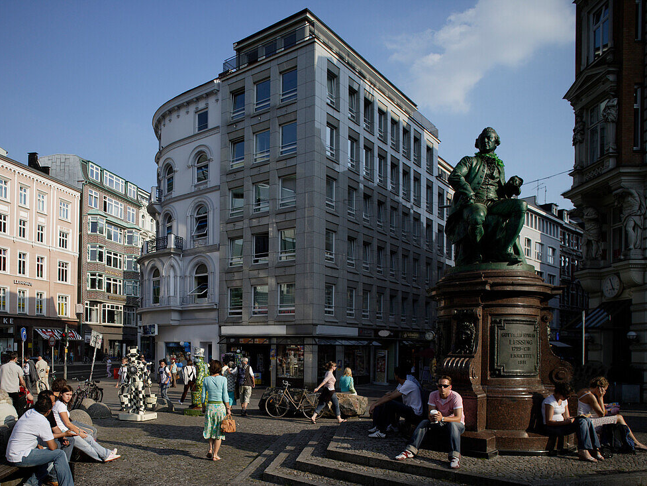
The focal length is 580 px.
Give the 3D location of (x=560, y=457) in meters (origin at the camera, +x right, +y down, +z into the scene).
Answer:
(3.67, 3.32, 9.14)

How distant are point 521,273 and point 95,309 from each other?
57632 mm

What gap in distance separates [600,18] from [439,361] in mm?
22048

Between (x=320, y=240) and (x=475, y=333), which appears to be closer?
(x=475, y=333)

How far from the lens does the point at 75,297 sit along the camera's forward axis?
5680 cm

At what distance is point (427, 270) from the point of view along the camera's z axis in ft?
158

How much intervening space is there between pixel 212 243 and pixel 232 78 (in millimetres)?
10542

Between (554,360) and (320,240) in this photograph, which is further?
(320,240)

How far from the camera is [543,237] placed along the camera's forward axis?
237 ft

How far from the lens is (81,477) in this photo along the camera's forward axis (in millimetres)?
9476

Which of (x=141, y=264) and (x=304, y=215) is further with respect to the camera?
(x=141, y=264)

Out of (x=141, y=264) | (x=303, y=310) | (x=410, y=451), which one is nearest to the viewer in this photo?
(x=410, y=451)

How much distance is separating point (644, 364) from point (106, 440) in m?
19.5

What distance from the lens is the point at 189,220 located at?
3857cm

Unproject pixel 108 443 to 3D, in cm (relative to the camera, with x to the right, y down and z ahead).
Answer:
(-460, 430, 1242)

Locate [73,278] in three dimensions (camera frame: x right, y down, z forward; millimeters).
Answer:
(-24521, 3444, 56823)

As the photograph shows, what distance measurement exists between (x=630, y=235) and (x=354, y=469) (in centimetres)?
1855

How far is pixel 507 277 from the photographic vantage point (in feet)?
33.6

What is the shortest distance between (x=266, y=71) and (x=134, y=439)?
26.9 m

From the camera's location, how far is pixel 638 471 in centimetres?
844

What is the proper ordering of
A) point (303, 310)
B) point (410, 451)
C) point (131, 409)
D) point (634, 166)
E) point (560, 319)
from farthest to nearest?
1. point (560, 319)
2. point (303, 310)
3. point (634, 166)
4. point (131, 409)
5. point (410, 451)

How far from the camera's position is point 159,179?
42220mm

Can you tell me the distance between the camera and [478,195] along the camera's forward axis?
11326mm
